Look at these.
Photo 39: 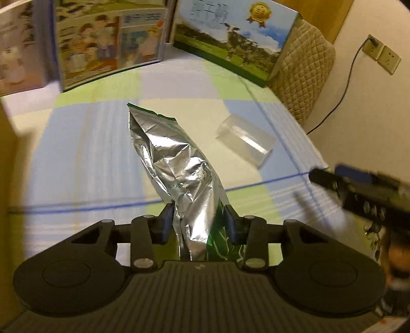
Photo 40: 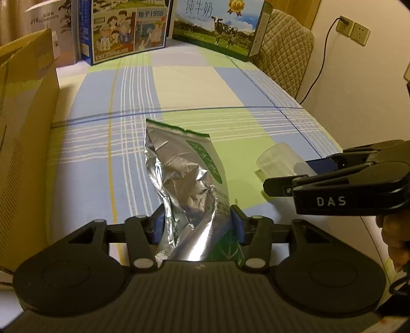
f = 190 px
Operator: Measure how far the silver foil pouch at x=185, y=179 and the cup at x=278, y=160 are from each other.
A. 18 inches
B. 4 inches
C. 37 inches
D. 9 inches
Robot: B
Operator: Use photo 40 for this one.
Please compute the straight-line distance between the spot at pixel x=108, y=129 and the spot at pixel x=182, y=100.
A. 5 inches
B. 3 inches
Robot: A
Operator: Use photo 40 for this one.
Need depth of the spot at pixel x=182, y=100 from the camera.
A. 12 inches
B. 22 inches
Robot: A
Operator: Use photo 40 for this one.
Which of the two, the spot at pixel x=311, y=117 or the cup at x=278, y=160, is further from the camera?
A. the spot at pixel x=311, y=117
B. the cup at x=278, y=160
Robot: A
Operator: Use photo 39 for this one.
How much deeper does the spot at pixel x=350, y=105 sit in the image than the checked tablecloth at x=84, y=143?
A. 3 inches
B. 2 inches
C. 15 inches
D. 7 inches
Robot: C
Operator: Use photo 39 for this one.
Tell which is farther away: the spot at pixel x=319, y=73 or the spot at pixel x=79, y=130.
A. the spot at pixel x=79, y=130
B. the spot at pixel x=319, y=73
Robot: B
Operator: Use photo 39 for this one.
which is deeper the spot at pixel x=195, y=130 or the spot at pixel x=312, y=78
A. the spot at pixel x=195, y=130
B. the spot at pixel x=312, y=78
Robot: B
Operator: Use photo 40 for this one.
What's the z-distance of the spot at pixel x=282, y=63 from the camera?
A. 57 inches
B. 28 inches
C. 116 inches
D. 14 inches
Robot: B
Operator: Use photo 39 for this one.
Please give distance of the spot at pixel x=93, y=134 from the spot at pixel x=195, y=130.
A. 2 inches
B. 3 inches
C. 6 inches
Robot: C
